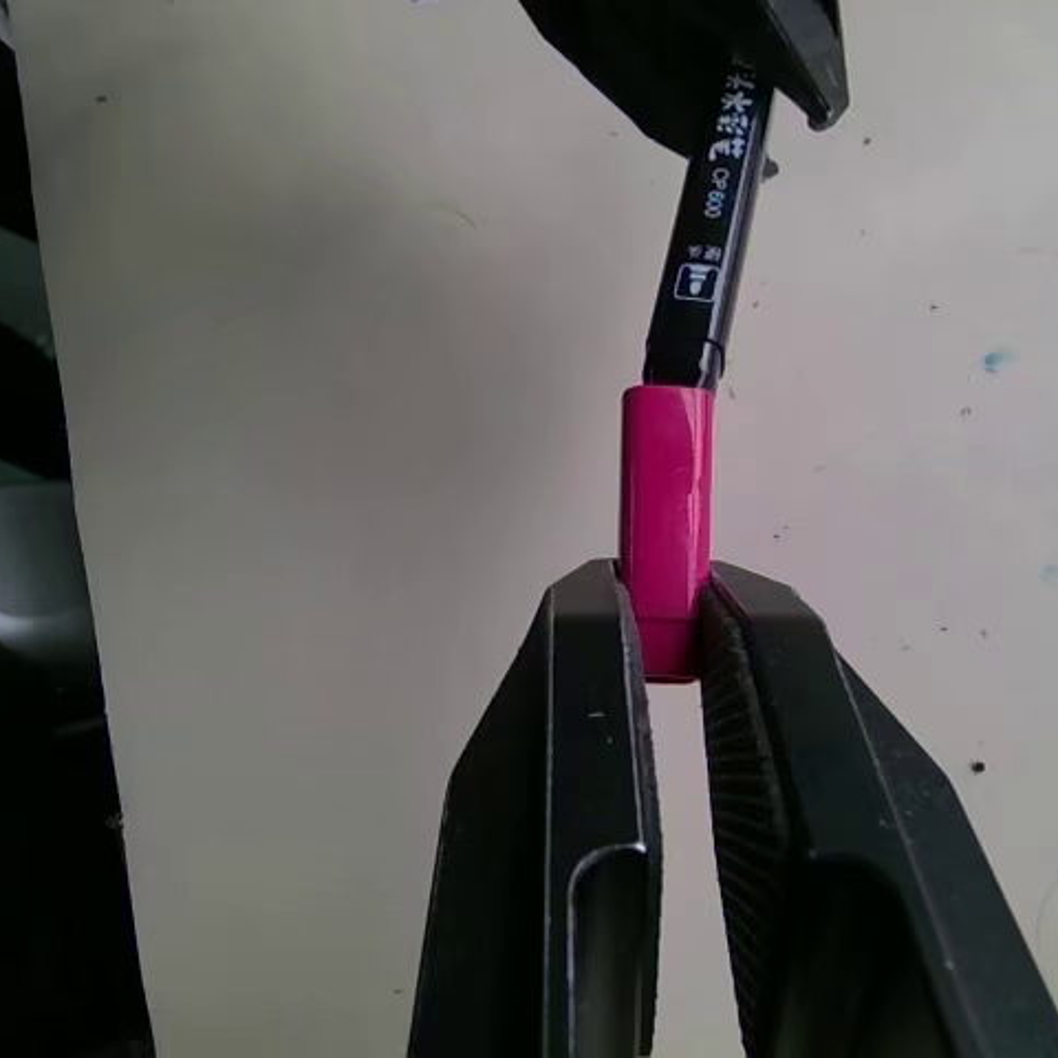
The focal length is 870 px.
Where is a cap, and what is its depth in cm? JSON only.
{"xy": [666, 521], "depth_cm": 9.8}
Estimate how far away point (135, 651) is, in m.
0.181
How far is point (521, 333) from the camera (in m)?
0.182
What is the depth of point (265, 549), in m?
0.182
